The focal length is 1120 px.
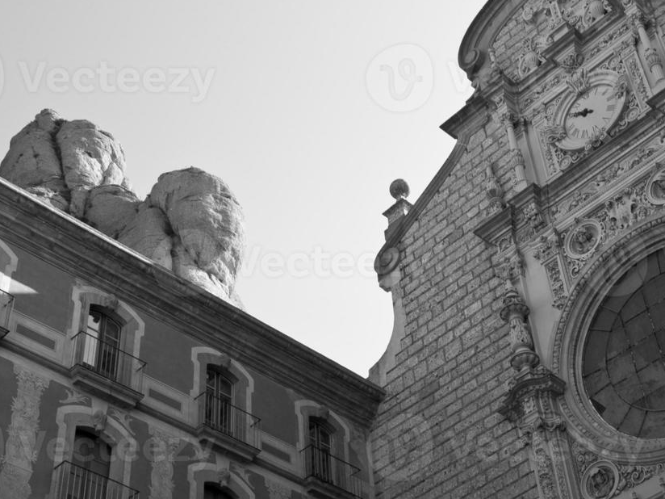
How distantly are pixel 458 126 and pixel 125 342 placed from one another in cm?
871

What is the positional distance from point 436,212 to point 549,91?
327cm

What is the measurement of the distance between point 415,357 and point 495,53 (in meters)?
6.74

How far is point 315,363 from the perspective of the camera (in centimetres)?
2073

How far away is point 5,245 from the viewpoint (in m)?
17.3

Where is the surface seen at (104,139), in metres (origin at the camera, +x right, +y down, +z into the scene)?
(-6.75, -3.26, 33.74)

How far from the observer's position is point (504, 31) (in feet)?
76.6

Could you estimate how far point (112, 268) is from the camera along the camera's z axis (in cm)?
1852

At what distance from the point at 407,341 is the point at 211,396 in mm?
4371

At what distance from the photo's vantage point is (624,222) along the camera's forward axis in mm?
18754

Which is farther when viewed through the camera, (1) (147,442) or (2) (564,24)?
(2) (564,24)

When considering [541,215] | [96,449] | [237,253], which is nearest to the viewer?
[96,449]

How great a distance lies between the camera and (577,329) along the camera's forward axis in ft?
60.7

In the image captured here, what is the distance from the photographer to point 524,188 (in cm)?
2057

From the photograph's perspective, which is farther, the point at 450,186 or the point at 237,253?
the point at 237,253

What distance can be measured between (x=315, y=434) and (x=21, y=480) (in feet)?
21.7

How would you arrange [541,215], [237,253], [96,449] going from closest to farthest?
[96,449]
[541,215]
[237,253]

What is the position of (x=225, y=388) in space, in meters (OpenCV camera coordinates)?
(-1.86, 2.42, 19.52)

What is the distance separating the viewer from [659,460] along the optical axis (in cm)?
1610

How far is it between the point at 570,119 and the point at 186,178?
11293mm

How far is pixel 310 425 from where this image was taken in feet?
67.0

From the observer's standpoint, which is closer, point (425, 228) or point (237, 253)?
point (425, 228)

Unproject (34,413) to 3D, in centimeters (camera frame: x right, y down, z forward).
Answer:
(-419, 230, 1592)
